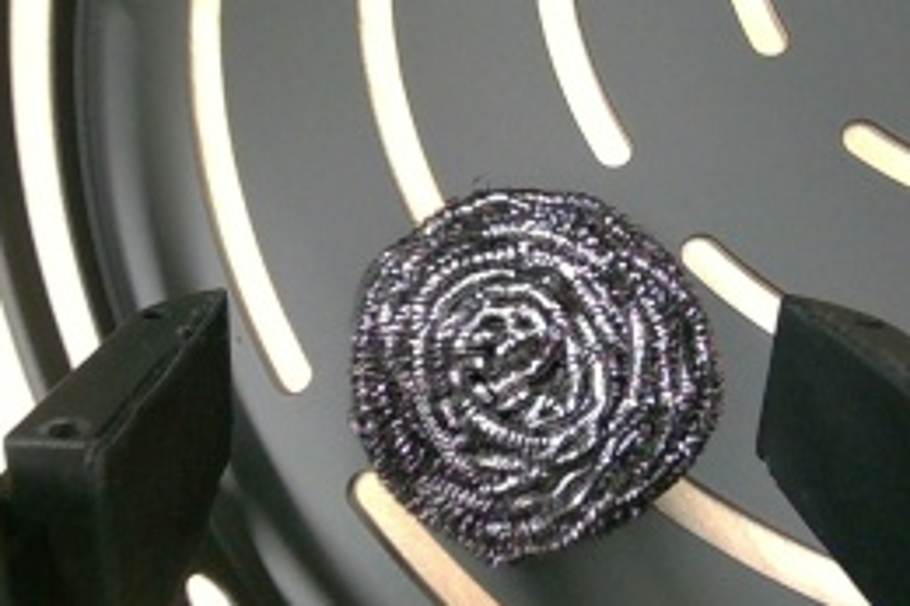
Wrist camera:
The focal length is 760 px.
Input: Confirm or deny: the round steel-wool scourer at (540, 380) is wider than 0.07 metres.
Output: No.
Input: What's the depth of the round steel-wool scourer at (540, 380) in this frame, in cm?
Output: 11.2 centimetres.
